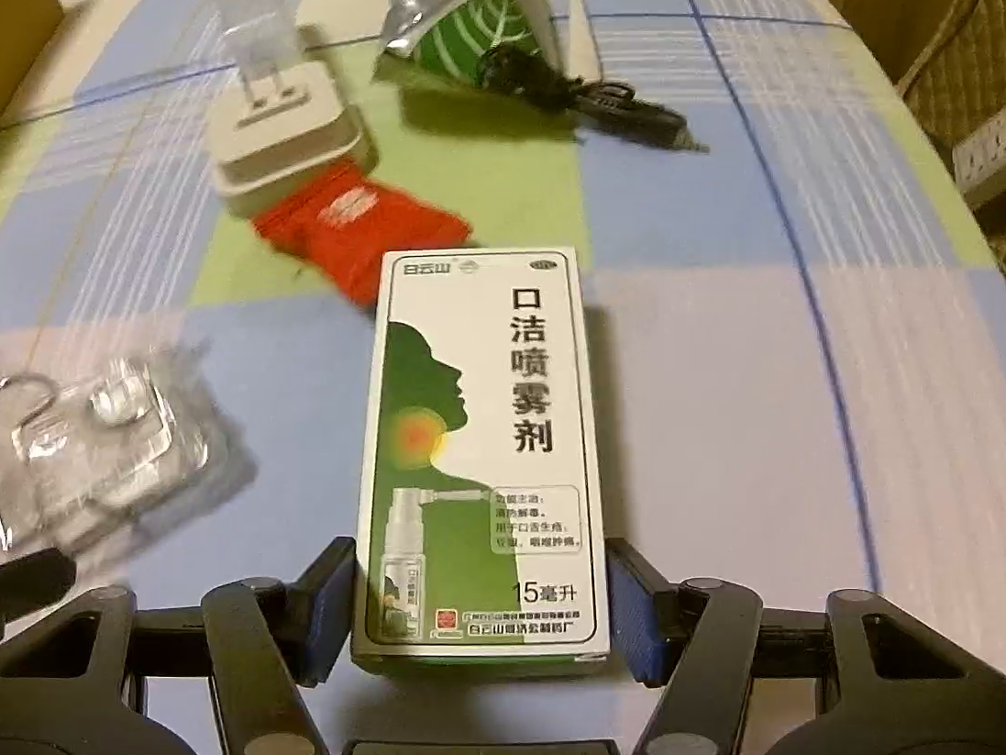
Width-wise, the cardboard box at x=479, y=493 comes in at 0.05 meters.
Comparing how far the cardboard box at x=479, y=493 and the power strip at x=1003, y=149 are from the camera, the farther is the power strip.
